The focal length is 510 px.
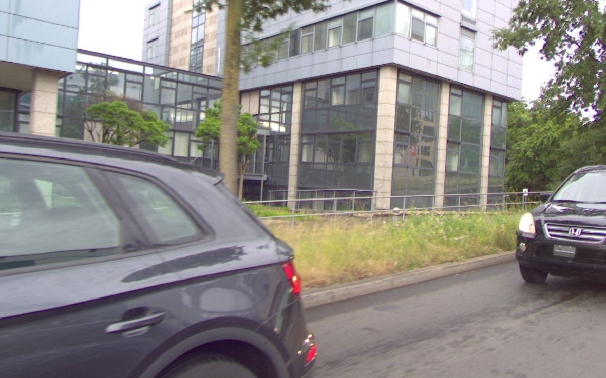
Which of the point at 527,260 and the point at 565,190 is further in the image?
the point at 565,190

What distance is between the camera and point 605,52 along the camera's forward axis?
18645 millimetres

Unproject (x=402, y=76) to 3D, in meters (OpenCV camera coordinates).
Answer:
(5.58, -6.07, 28.66)

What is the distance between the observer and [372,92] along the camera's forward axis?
33625 mm

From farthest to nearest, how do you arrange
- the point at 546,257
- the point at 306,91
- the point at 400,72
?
1. the point at 306,91
2. the point at 400,72
3. the point at 546,257

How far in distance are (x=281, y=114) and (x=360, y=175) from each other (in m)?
8.47

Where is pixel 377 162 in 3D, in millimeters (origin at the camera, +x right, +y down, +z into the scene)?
(4034, -1394, 28080)

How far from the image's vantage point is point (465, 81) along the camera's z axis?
31757 millimetres

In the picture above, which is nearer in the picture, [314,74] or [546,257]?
[546,257]

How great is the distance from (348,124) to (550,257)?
2387cm

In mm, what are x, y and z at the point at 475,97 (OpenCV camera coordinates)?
(11211, -5750, 33606)

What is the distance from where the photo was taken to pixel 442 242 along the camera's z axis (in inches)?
376

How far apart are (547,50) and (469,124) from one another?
1695 cm

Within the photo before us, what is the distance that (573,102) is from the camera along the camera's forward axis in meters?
19.5

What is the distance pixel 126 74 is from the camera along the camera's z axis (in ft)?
108

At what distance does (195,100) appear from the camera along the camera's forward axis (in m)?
42.9

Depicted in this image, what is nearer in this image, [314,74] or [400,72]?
[400,72]

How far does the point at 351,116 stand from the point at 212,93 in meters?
12.3

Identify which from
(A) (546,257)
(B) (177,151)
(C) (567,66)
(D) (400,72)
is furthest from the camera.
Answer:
(D) (400,72)

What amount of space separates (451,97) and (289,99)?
1241 centimetres

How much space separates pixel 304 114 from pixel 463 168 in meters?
10.7

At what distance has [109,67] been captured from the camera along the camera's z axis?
105ft

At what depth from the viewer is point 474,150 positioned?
3346 centimetres
